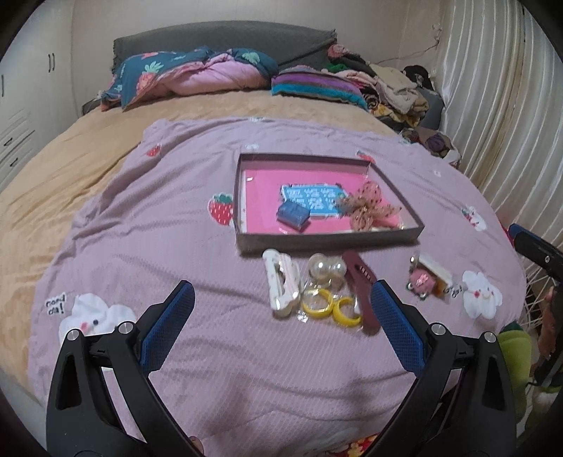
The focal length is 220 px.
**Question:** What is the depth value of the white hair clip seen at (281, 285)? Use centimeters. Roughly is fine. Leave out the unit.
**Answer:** 23

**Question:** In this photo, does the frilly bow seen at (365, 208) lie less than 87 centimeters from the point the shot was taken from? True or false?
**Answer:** true

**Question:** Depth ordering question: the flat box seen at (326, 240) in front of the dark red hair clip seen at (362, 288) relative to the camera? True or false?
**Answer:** false

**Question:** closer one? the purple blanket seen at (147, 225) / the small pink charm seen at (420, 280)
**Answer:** small pink charm

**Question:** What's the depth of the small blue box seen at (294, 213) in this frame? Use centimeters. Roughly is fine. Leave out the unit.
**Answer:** 31

